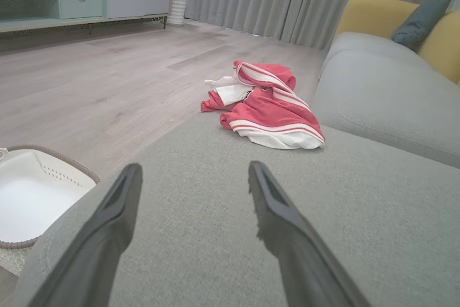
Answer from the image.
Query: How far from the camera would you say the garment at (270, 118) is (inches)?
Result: It's roughly 16.6 inches from the lens.
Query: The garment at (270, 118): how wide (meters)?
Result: That'd be about 0.189 meters.
